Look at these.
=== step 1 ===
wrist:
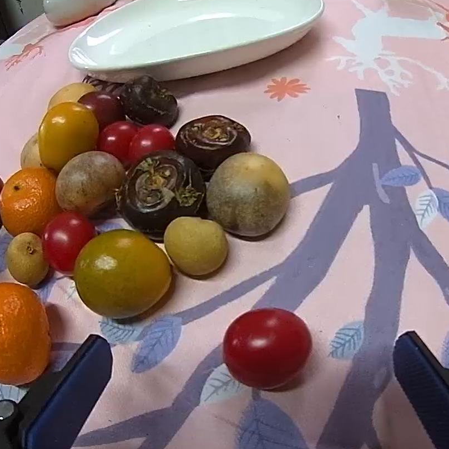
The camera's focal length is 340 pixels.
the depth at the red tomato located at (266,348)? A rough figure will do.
I'd estimate 111 mm.
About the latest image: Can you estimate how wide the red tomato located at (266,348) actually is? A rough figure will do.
Around 32 mm across.
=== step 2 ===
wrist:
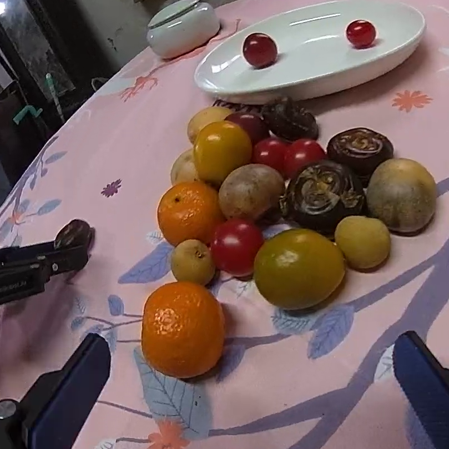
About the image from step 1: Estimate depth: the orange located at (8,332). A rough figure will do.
109 mm or so.
